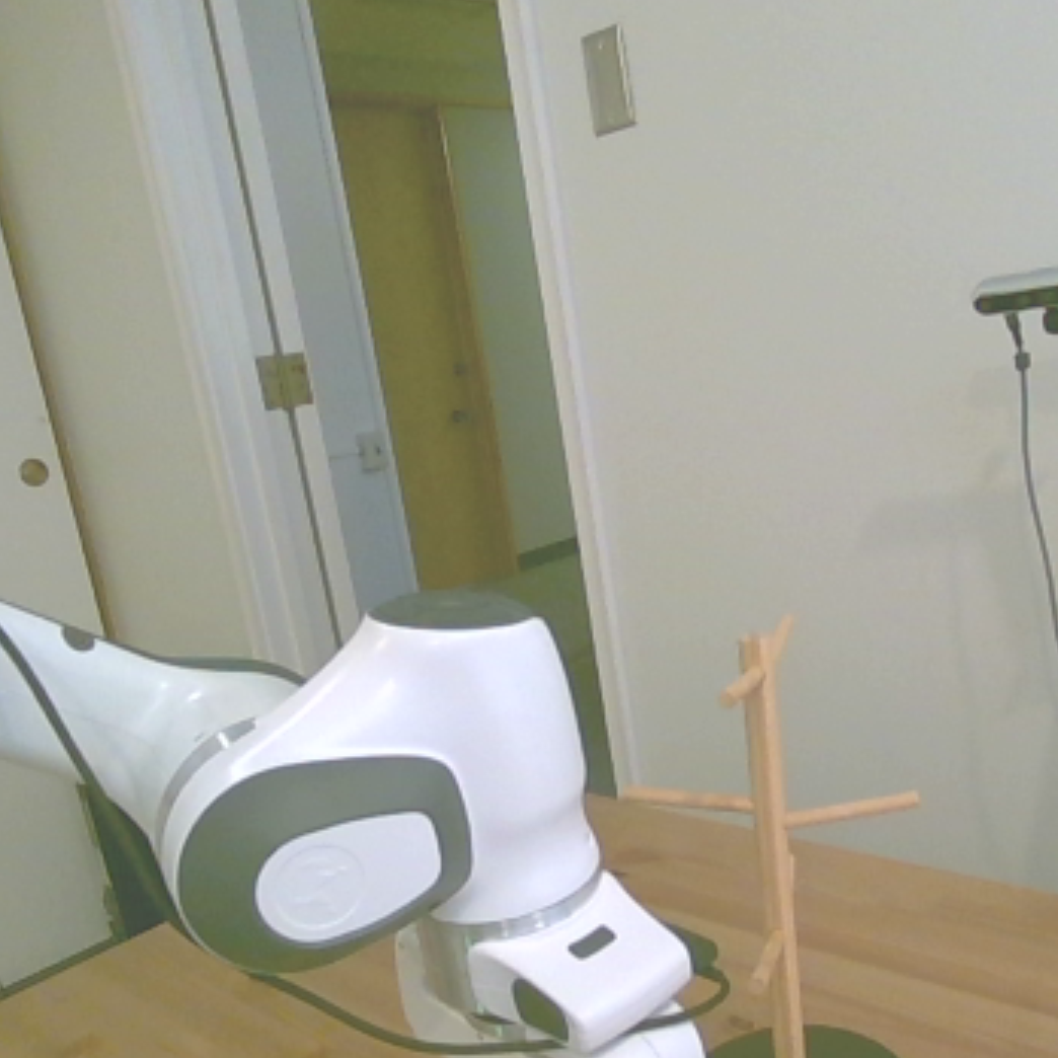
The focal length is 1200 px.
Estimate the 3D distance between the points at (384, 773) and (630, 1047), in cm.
15.3
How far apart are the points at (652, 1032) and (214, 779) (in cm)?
20.3
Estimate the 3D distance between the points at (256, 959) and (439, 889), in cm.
7.1
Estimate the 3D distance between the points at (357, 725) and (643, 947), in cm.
15.4
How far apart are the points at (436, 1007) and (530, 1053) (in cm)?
7.7
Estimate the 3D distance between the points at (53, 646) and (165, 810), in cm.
9.1
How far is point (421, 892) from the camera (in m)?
0.462
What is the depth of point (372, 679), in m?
0.468
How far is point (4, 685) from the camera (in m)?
0.484
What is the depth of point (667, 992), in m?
0.500
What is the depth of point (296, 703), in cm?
46.9
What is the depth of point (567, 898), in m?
0.513
